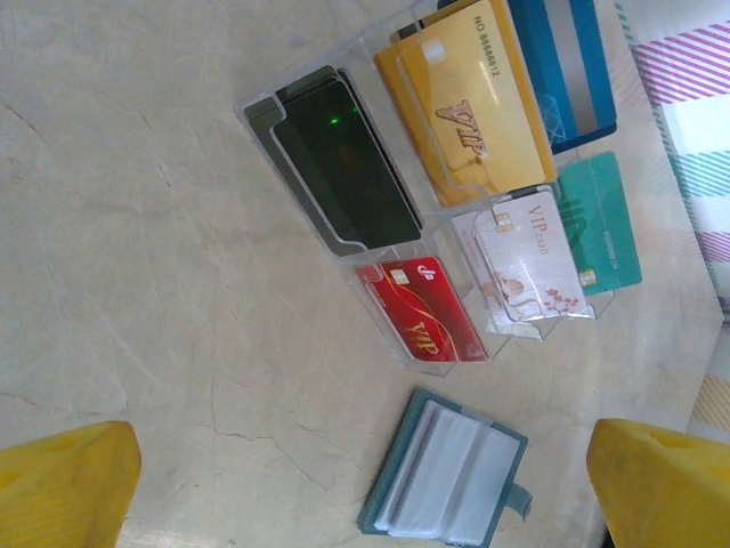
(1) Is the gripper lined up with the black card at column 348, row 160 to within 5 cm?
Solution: yes
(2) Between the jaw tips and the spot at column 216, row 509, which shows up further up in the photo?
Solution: the jaw tips
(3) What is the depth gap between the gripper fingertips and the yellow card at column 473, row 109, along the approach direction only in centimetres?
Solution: approximately 14.8 cm
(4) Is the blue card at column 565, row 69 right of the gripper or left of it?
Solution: right
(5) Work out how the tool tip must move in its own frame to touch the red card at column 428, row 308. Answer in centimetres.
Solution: right 4.1 cm / down 6.1 cm / forward 16.1 cm
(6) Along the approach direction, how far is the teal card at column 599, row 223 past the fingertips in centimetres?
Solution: approximately 16.1 cm
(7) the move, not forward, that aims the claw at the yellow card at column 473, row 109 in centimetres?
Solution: right 5.2 cm / up 5.1 cm
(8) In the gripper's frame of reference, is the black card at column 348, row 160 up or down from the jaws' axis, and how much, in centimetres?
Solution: up 2.9 cm
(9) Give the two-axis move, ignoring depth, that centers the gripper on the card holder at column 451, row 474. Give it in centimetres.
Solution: right 7.0 cm / down 21.2 cm
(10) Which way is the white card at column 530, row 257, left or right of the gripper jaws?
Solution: right
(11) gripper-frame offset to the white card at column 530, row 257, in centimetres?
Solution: right 9.5 cm / down 2.7 cm / forward 15.8 cm
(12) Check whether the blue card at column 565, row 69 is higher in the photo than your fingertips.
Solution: yes
